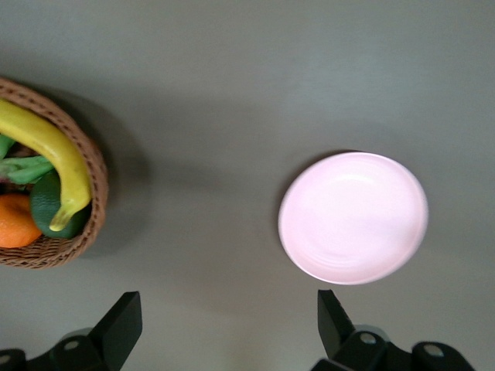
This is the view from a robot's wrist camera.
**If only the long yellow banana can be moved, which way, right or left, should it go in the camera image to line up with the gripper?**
right

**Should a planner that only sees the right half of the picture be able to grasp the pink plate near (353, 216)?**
yes

